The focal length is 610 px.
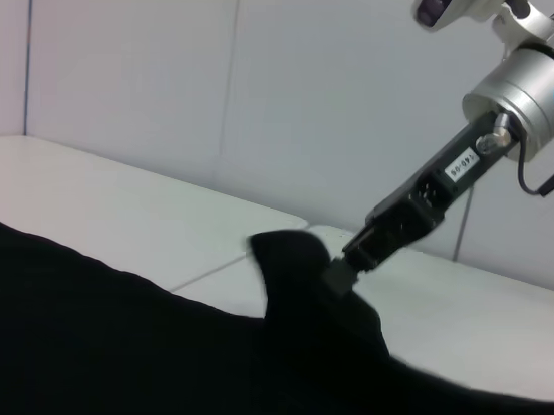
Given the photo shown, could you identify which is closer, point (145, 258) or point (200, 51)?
point (145, 258)

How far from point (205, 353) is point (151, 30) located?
2.152ft

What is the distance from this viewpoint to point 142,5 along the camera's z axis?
965 mm

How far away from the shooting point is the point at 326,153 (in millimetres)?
892

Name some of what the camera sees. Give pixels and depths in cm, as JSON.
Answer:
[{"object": "pale wall", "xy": [158, 83], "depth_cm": 98.2}, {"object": "shirt", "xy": [106, 364], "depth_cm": 43.1}]

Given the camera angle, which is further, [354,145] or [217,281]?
[354,145]

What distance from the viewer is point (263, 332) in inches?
19.86

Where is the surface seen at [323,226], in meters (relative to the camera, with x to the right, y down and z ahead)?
(0.068, 0.027, 0.888)

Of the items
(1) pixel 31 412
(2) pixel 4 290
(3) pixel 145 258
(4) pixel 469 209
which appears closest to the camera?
(1) pixel 31 412

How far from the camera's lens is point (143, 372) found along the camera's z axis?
0.426m

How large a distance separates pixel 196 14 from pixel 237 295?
51.1 centimetres

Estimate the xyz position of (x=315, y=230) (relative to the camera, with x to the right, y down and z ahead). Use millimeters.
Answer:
(55, 32, 864)

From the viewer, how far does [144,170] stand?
100.6 cm

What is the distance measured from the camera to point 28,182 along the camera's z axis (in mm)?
826

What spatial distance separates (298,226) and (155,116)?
0.318 meters

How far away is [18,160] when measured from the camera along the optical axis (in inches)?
36.42

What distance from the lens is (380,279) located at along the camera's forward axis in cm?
71.3

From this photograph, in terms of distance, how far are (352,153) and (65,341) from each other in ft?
1.735
